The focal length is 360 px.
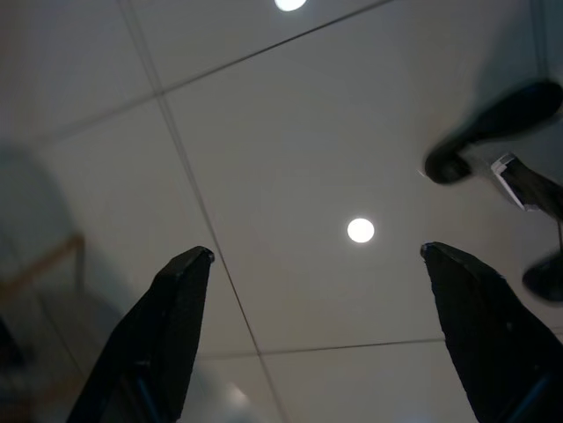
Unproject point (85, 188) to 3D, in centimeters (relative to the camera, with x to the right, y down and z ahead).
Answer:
(-47.8, -5.0, 84.6)

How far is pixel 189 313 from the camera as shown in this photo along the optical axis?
8.8cm

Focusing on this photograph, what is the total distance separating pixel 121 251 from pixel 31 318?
42.5cm

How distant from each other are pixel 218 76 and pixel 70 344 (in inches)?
35.09

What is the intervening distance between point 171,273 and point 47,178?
3.134 feet

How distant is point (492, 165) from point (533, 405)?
0.443m

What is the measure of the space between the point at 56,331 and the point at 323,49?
3.412ft

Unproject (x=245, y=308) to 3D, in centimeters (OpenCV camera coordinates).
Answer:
(-9.7, 23.2, 83.7)

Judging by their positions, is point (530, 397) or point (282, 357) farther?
point (282, 357)

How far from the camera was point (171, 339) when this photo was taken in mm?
76

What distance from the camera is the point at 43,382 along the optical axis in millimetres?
1125

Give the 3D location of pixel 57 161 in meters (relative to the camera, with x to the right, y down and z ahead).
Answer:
(-0.547, -0.113, 0.848)

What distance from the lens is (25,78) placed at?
2.742 feet

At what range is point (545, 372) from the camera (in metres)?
0.064

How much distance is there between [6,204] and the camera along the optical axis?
89.4cm

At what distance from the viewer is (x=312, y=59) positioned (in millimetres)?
604

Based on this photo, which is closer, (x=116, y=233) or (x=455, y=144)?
(x=455, y=144)

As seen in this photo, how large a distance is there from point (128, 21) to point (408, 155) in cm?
60.4

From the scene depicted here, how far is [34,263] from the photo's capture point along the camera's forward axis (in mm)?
938

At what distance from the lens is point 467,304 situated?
86 mm

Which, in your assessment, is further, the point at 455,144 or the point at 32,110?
the point at 32,110

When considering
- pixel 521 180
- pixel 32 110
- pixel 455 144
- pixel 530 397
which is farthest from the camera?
pixel 32 110

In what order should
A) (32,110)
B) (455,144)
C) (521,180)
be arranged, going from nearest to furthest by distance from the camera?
(521,180) < (455,144) < (32,110)
